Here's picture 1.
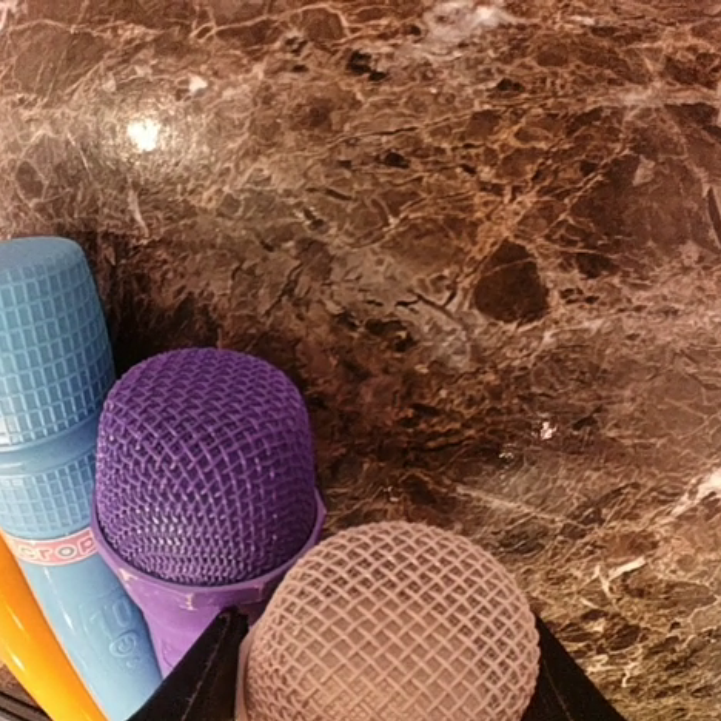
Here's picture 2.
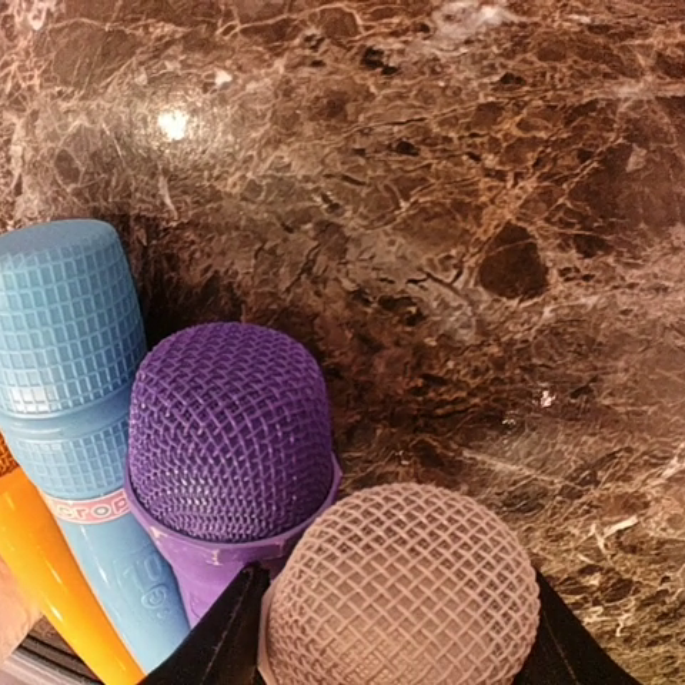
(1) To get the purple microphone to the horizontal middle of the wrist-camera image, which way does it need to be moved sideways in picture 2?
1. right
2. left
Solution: 1
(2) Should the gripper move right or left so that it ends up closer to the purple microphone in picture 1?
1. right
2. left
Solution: 2
